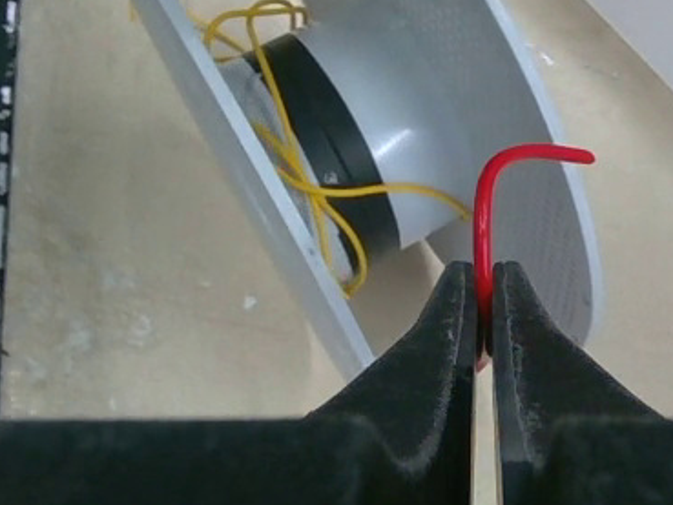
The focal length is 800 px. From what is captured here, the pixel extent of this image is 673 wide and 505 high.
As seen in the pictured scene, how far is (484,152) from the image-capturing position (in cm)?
21.4

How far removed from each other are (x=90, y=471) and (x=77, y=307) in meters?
0.337

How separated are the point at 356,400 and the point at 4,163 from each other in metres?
0.314

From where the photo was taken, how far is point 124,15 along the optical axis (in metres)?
0.373

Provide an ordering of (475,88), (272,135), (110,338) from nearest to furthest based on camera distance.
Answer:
(475,88)
(272,135)
(110,338)

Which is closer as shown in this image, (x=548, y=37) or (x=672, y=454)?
(x=672, y=454)

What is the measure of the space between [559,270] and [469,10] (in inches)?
2.74

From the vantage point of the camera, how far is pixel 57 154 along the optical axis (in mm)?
366

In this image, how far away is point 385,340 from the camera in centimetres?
36.5

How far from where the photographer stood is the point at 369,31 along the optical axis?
23.1 centimetres

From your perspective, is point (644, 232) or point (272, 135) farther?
point (644, 232)

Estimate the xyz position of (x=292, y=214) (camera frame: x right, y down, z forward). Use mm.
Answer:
(-8, -8, 169)

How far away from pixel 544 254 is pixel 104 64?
243mm

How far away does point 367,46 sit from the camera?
22.9cm

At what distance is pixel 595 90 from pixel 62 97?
0.813 feet

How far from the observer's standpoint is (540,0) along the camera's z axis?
1.265 ft

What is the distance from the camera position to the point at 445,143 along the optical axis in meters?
0.226

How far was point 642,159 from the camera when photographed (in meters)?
0.380

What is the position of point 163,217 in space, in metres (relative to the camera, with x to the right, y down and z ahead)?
(-0.073, -0.016, 0.365)

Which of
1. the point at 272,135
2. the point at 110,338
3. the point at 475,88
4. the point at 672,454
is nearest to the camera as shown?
the point at 672,454

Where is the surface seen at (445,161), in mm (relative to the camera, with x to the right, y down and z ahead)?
(32, -27, 229)

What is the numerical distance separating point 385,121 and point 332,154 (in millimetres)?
18

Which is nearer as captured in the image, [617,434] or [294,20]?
[617,434]
